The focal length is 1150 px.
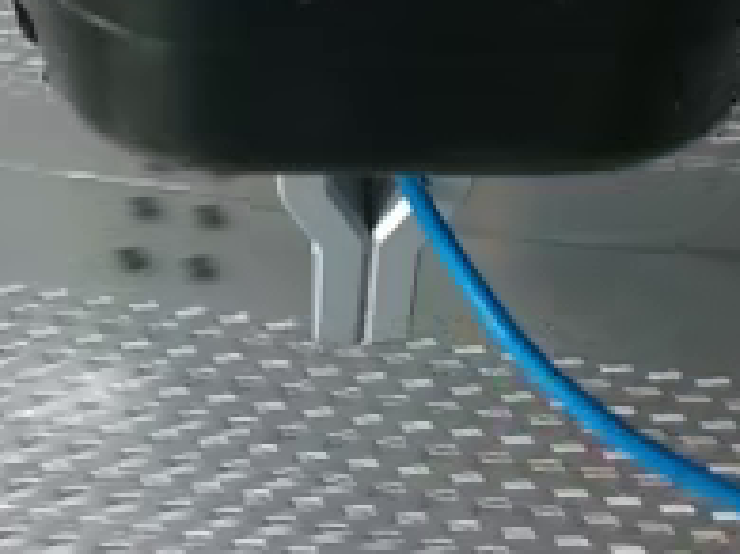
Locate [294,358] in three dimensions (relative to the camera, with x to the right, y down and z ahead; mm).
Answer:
(-32, 34, 482)

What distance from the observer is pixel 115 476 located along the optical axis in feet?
1.460

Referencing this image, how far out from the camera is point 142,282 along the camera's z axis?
1.639 feet

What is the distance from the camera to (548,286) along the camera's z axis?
1.686 ft

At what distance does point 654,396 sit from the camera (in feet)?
1.592

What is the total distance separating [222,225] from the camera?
0.521 m

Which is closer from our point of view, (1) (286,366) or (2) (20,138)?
(1) (286,366)

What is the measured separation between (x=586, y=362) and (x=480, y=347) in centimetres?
4.4

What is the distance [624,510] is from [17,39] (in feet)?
1.225

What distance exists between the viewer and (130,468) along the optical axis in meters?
0.447

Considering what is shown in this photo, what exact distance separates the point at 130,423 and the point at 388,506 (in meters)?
0.108

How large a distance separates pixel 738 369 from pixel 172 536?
0.243 metres

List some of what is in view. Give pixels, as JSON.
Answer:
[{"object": "blue cable", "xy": [601, 434]}]

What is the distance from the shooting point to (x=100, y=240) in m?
0.511

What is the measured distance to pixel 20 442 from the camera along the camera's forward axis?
0.450 m

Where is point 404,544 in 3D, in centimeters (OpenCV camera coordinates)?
(1.3, 10.1, 43.8)

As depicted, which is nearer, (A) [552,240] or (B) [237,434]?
(B) [237,434]

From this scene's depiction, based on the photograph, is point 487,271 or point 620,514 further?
point 487,271
